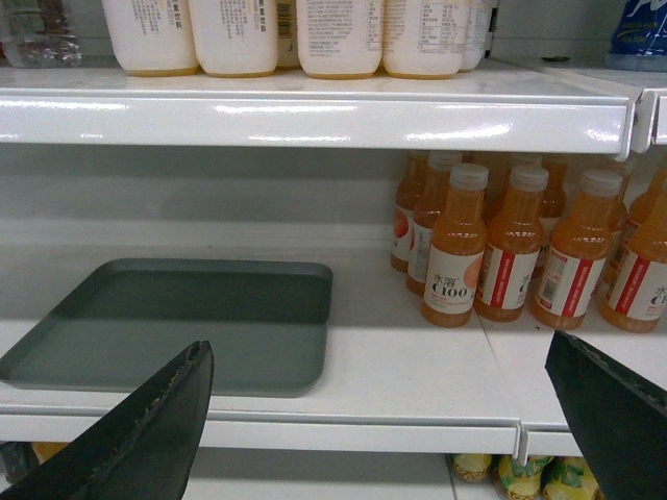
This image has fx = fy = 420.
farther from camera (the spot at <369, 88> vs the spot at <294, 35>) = spot at <294, 35>
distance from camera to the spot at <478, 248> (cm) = 47.5
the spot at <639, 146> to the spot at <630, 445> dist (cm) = 23.3
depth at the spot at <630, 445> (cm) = 7.6
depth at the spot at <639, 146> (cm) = 24.7
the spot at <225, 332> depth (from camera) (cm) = 50.0
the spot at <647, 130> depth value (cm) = 24.6
